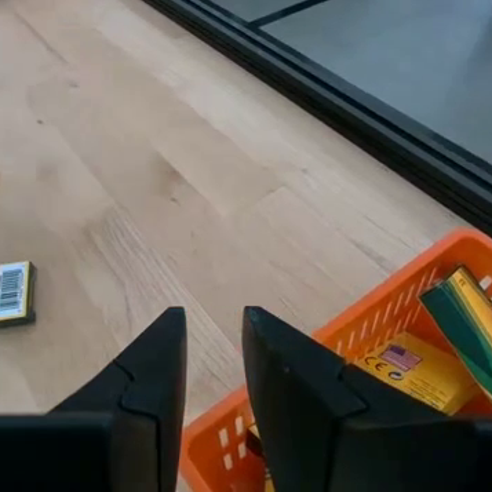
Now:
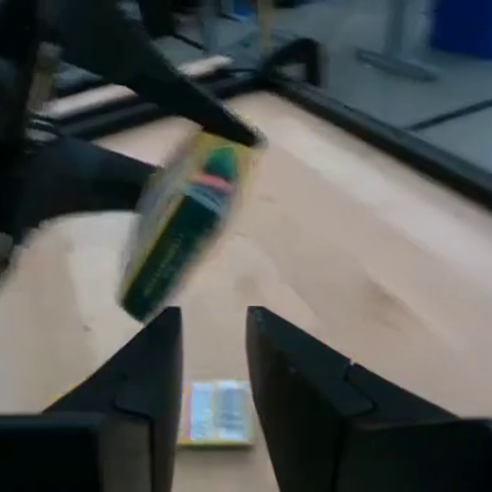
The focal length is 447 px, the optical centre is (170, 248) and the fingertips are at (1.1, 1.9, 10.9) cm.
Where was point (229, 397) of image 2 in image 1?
[8, 278]
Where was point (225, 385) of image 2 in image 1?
[6, 268]
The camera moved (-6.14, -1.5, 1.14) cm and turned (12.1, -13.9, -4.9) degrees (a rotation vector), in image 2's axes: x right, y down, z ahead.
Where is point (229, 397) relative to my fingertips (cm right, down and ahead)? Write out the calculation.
Match in image 1: (8, 278)
Lens distortion: small
With the camera's turn undone = (8, 278) rotated by (-12.1, 13.9, 4.9) degrees = (114, 362)
Shift in x = 114 - 229 = -115 px
Pixels from centre = 114 - 170 = -56 px
Depth = (focal length * move right - pixels from centre * move ahead) / shift = (447 * (-6.14) - (-56) * 1.14) / (-115) = (-2744.58 - (-63.84)) / (-115) = -2680.74 / (-115) = 23.3 cm
Right of the camera = (x - centre x) * depth / focal length = (229 - 170) * 23.3 / 447 = 3.1 cm
Down from the camera = (y - centre y) * depth / focal length = (397 - 248) * 23.3 / 447 = 7.8 cm
Offset = (right, down, depth) - fingertips = (3.1, 7.8, 23.3) - (1.1, 1.9, 10.9) = (2.0, 5.9, 12.4) cm
Between the fingers? no
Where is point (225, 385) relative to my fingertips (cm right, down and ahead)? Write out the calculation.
Match in image 1: (6, 268)
Lens distortion: small
With the camera's turn undone = (6, 268) rotated by (-12.1, 13.9, 4.9) degrees = (113, 352)
Shift in x = 113 - 225 = -112 px
Pixels from centre = 113 - 170 = -57 px
Depth = (focal length * move right - pixels from centre * move ahead) / shift = (447 * (-6.14) - (-57) * 1.14) / (-112) = (-2744.58 - (-64.98)) / (-112) = -2679.6 / (-112) = 23.9 cm
Right of the camera = (x - centre x) * depth / focal length = (225 - 170) * 23.9 / 447 = 2.9 cm
Down from the camera = (y - centre y) * depth / focal length = (385 - 248) * 23.9 / 447 = 7.3 cm
Offset = (right, down, depth) - fingertips = (2.9, 7.3, 23.9) - (1.1, 1.9, 10.9) = (1.8, 5.4, 13.0) cm
Between the fingers? no
